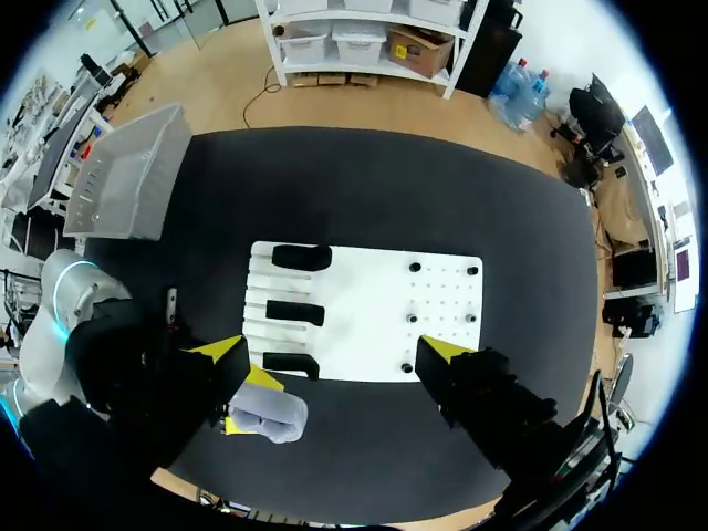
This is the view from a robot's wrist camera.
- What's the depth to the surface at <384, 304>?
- 26.1 centimetres, roughly.
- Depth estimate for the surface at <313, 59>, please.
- Somewhere near 105.8 centimetres.
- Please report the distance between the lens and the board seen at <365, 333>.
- Depth: 25.6 centimetres.
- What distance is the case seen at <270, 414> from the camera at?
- 10.0 centimetres or so.
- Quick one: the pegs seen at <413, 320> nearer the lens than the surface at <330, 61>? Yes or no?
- Yes
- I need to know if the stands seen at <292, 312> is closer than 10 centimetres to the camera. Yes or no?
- No
